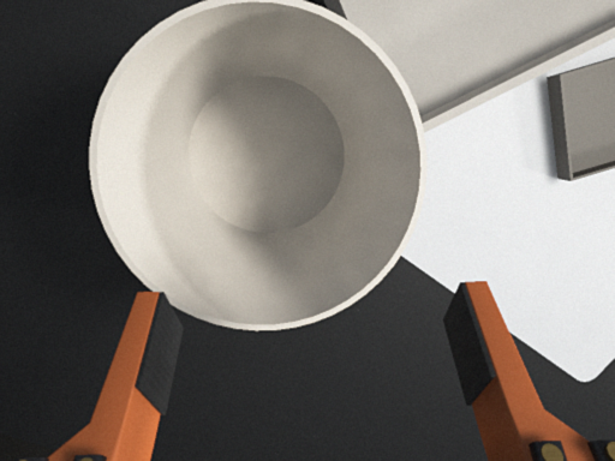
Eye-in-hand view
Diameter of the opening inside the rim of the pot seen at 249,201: 6.7 inches
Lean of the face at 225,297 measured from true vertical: 4 degrees
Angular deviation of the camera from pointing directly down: 16 degrees
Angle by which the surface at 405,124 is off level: 88 degrees
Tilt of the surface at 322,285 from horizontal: 85 degrees
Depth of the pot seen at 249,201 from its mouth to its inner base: 5.4 inches
